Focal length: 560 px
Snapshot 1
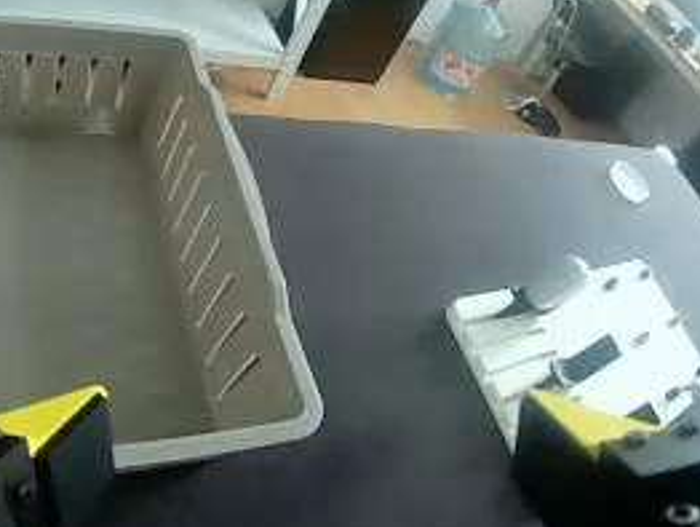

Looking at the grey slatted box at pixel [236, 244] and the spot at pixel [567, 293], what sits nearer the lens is the grey slatted box at pixel [236, 244].
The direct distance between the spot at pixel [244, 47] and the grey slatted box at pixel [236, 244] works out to 144.7 cm.
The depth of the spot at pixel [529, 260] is 46.2 cm.
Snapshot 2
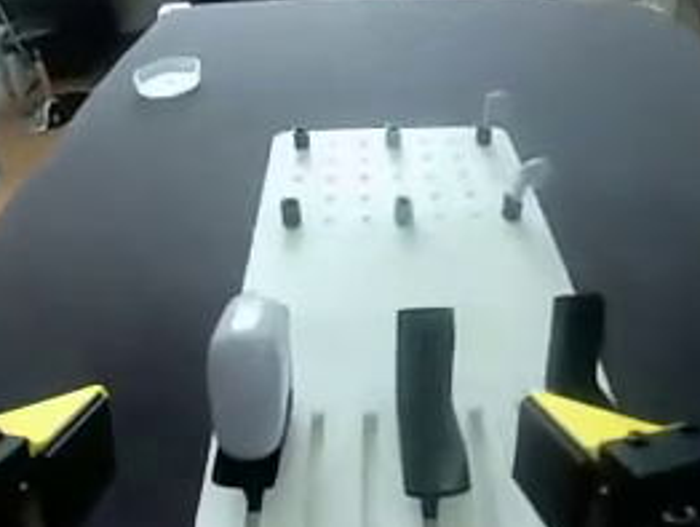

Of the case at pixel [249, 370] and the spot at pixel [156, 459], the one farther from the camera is the spot at pixel [156, 459].
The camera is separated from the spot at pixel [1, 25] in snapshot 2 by 171.6 cm.
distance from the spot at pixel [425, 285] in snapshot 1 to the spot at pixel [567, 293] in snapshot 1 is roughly 10.2 cm
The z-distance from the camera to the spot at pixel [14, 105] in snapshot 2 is 222.5 cm.
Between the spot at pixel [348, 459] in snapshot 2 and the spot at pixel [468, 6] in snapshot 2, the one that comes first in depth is the spot at pixel [348, 459] in snapshot 2.
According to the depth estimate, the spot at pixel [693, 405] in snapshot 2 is 20.5 cm from the camera.
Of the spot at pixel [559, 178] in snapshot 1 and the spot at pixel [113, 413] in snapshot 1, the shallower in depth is the spot at pixel [113, 413] in snapshot 1.
